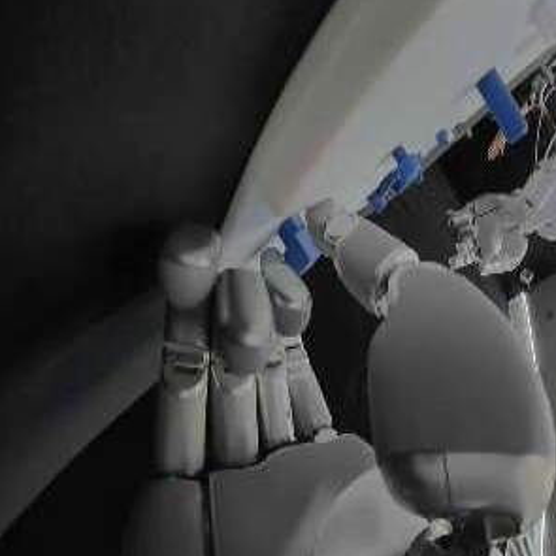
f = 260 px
Kindly provide the distance between point (310, 166) and point (325, 155). (in centimetres)
=> 0.5
Depth to point (455, 183), please. (in centimetres)
=> 230.2
What distance is point (325, 155) from the camera at in centimetres?
=> 6.9
How far off is point (440, 240) from whoever took this picture in centimetres?
=> 161.5
Can you tell if point (285, 140) is more than 11 cm away from the camera?
=> Nope
Point (310, 166) is how far from the camera in centimetres?
=> 7.2
Give me the depth of point (330, 129). (in centimetres)
=> 6.2
